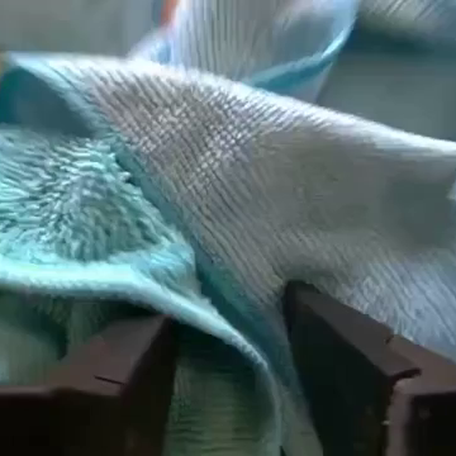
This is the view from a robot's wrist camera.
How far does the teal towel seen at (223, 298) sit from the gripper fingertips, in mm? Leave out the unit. 13
